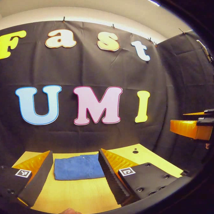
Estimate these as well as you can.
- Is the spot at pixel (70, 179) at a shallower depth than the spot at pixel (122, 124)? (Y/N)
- Y
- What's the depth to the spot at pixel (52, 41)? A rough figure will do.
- 54 centimeters or so.
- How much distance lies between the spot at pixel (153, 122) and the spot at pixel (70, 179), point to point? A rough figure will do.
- It's about 90 centimeters.
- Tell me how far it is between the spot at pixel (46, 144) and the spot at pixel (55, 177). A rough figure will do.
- Best guess: 35 centimeters.
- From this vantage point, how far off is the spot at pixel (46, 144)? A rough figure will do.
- Depth: 66 centimeters.
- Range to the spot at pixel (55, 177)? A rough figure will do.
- Estimated at 41 centimeters.
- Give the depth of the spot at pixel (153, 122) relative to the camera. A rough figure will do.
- Maybe 96 centimeters.
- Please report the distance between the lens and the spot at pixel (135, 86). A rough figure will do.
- Approximately 81 centimeters.
